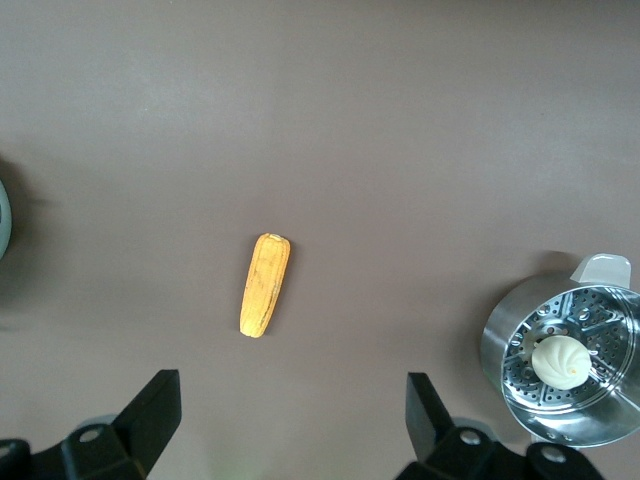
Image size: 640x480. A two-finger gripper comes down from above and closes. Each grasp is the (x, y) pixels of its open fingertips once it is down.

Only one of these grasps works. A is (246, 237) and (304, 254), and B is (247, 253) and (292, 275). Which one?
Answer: B

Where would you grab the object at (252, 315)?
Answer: [[242, 277], [287, 289]]

